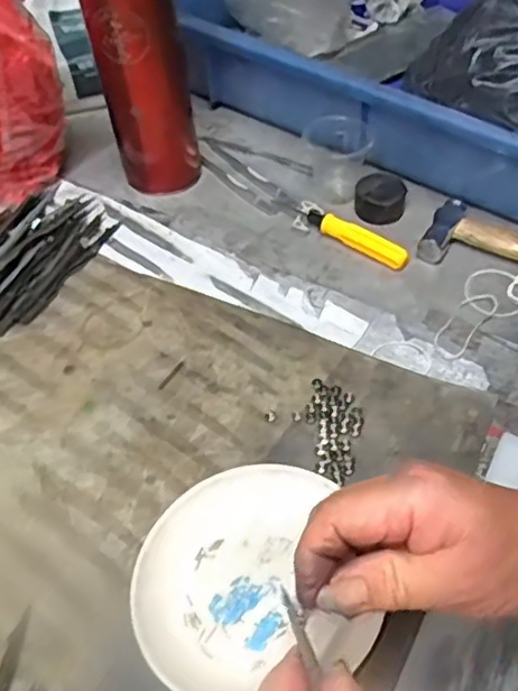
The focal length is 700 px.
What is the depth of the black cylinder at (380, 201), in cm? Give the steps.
Edge pixels: (380, 171), (380, 225)
True size ≈ 4.1 cm
Size in the image = 225 − 171 = 54 px
Depth = focal length × true size ÷ size in the image = 700 × 4.1 ÷ 54 = 53.1 cm
